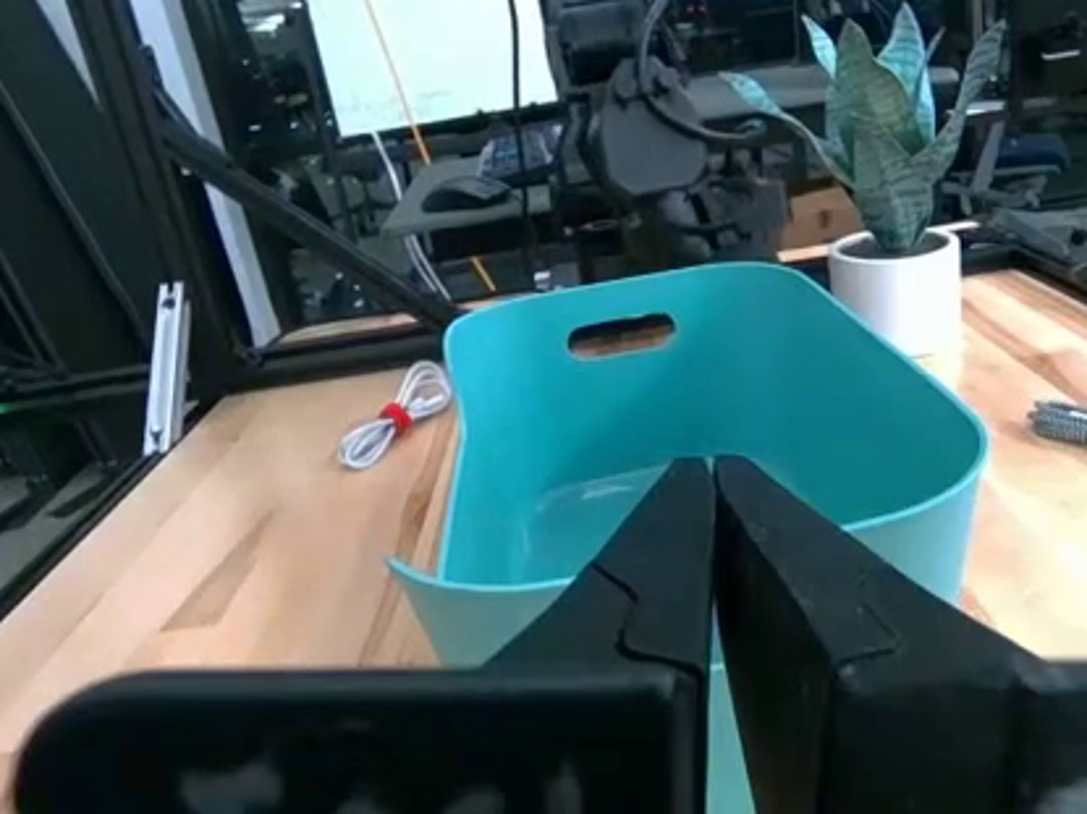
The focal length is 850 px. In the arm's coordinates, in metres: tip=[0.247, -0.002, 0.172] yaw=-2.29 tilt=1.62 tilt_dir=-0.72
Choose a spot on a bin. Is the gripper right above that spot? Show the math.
Bin: pixel (698, 370)
Spot straight below the gripper: below the image
Offset right in the image ≈ 0.007 m
Offset up in the image ≈ 0.344 m
Image right, in the arm's axes = (cos(yaw), sin(yaw)) = (cos(-2.29), sin(-2.29)) = (-0.659, -0.752)
Image up, in the arm's axes = (-sin(yaw), cos(yaw)) = (0.752, -0.659)
Move = offset right · image right + offset up · image up = 0.007 · (-0.659, -0.752) + 0.344 · (0.752, -0.659) = (0.254, -0.232) m
Target = tip + move = (0.247, -0.002) + (0.254, -0.232) = (0.501, -0.234) m
Distance to move = √(0.254² + (-0.232)²) = 0.344 m
Lined up (within 0.02 m)? 0.344 ≥ 0.02, so no
